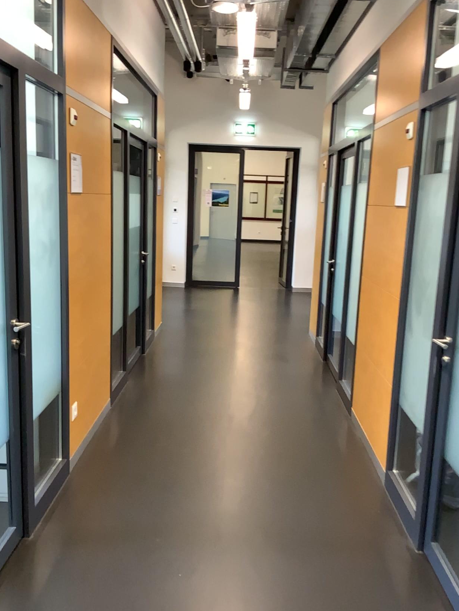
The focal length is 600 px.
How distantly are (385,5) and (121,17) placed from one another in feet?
6.25

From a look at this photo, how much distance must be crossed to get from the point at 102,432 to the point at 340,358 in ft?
6.83

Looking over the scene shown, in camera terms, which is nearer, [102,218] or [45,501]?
[45,501]

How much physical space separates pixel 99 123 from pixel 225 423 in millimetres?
2143

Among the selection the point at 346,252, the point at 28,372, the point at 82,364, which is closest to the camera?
the point at 28,372

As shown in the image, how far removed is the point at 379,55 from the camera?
144 inches

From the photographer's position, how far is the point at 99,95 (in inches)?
138

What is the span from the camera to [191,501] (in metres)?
3.12

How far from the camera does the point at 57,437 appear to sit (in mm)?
3418

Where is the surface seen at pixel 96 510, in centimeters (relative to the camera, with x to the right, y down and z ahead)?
(-66, 102, 301)

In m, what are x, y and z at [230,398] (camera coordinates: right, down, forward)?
(0.01, 0.72, 4.67)

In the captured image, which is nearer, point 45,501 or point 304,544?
point 304,544

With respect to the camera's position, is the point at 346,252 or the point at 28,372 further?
the point at 346,252

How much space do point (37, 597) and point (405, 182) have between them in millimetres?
2756

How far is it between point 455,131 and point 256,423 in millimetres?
2453

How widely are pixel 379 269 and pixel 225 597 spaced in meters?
2.09

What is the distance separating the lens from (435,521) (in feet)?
8.86

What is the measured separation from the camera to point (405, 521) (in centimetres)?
295

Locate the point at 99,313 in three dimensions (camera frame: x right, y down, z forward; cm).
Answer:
(-85, 6, 390)

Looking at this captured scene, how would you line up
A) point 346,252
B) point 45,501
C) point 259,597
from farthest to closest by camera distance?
1. point 346,252
2. point 45,501
3. point 259,597

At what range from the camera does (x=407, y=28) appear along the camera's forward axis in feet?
10.8

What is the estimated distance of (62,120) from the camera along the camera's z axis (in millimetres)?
3221

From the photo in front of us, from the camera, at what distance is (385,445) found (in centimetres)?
343
